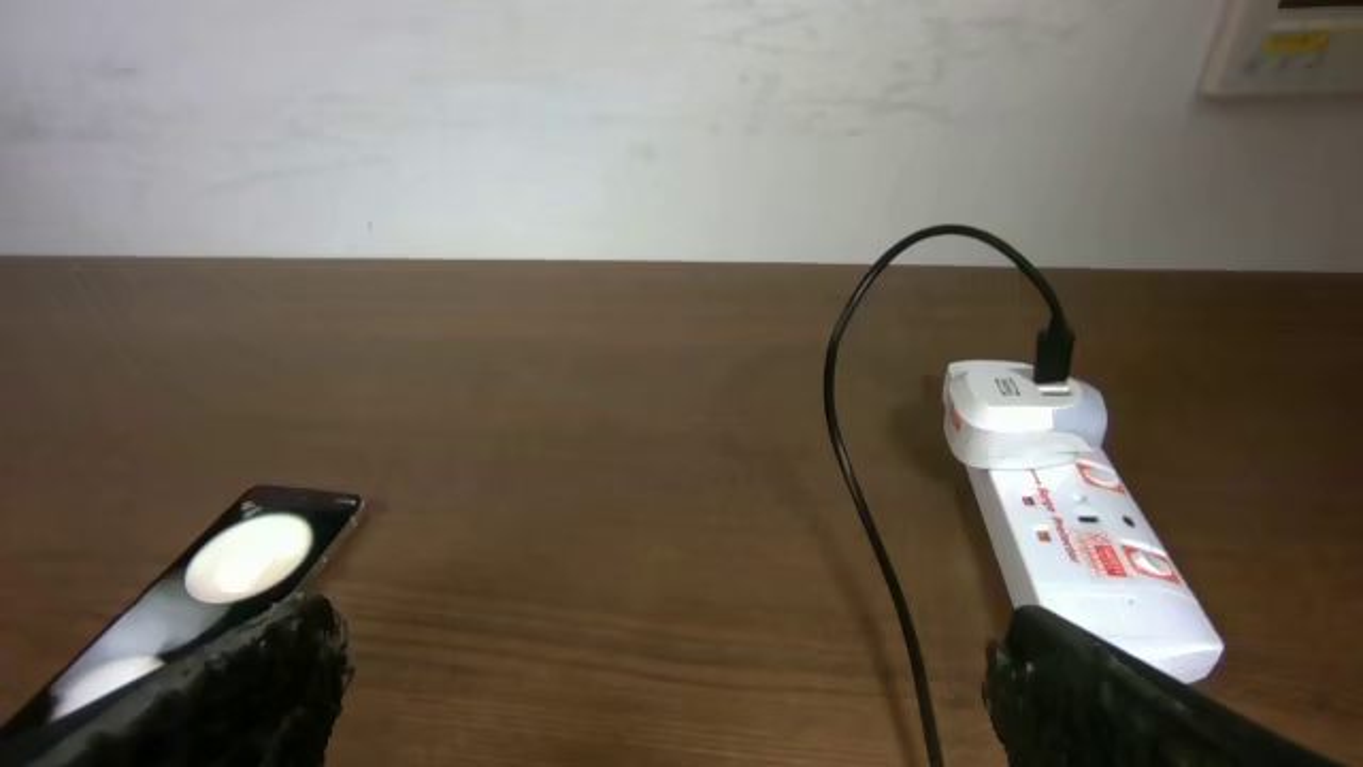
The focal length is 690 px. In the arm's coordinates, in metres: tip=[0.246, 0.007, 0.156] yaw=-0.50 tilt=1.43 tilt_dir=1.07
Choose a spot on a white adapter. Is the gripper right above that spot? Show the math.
White adapter: pixel (1087, 563)
Where the gripper would land: below the picture
Offset right in the picture ~ 0.166 m
Offset up in the picture ~ 0.141 m
Picture right, in the arm's axes = (cos(yaw), sin(yaw)) = (cos(-0.50), sin(-0.50)) = (0.878, -0.479)
Picture up, in the arm's axes = (-sin(yaw), cos(yaw)) = (0.479, 0.878)
Move = offset right * picture right + offset up * picture up = 0.166 * (0.878, -0.479) + 0.141 * (0.479, 0.878) = (0.213, 0.044) m
New position = tip + move = (0.246, 0.007) + (0.213, 0.044) = (0.459, 0.051) m
Distance to move = sqrt(0.213**2 + 0.044**2) = 0.217 m
Lined up (within 0.02 m)? 0.217 >= 0.02, so no
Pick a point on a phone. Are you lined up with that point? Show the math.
Phone: pixel (258, 555)
Where the gripper would land: below the picture
Offset right in the picture ~ -0.212 m
Offset up in the picture ~ 0.176 m
Picture right, in the arm's axes = (cos(yaw), sin(yaw)) = (cos(-0.50), sin(-0.50)) = (0.878, -0.479)
Picture up, in the arm's axes = (-sin(yaw), cos(yaw)) = (0.479, 0.878)
Move = offset right * picture right + offset up * picture up = -0.212 * (0.878, -0.479) + 0.176 * (0.479, 0.878) = (-0.102, 0.256) m
New position = tip + move = (0.246, 0.007) + (-0.102, 0.256) = (0.144, 0.263) m
Distance to move = sqrt((-0.102)**2 + 0.256**2) = 0.276 m
Lined up (within 0.02 m)? 0.276 >= 0.02, so no
